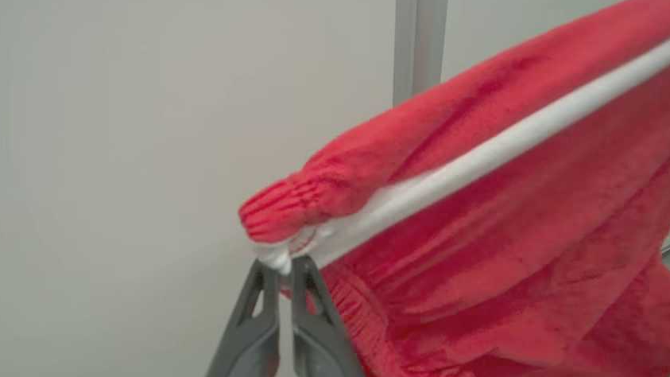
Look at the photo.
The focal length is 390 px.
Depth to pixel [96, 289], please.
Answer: 30.5cm
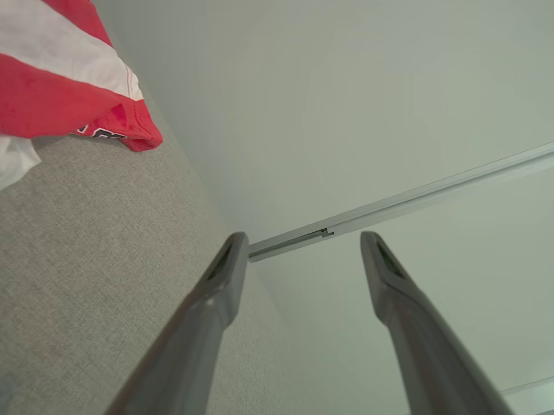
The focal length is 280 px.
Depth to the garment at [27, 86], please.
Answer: 15.8cm
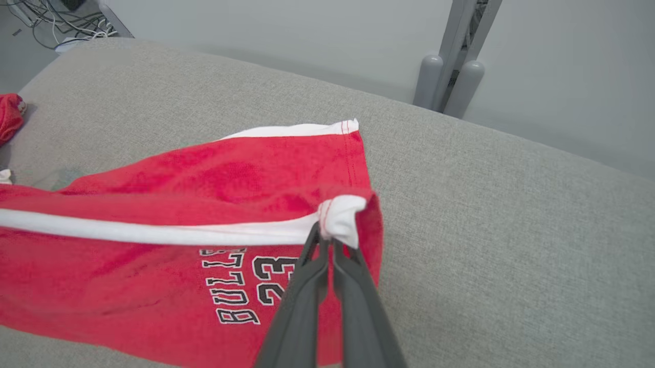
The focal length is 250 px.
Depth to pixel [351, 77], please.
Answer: 56.8cm
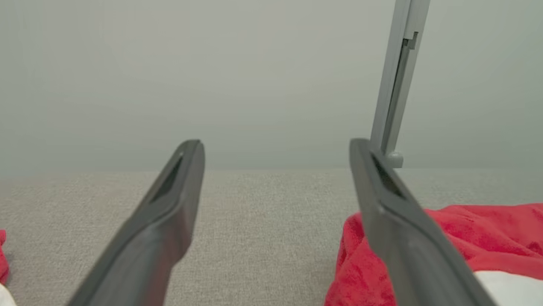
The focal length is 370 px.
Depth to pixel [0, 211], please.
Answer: 37.2cm
